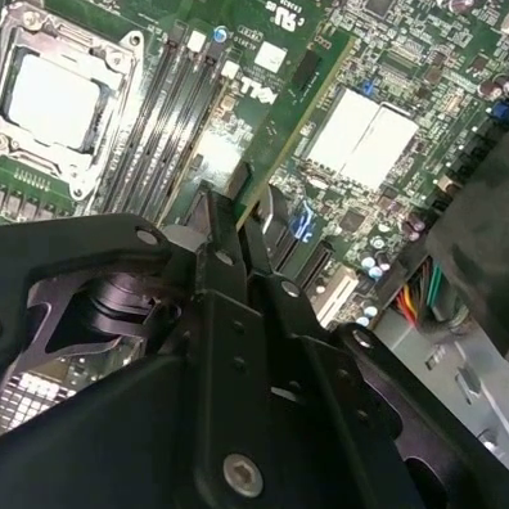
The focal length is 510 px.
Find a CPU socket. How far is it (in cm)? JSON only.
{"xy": [62, 82], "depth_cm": 26.8}
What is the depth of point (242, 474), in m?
0.06
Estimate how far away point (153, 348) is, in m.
0.11
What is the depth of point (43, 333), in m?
0.10
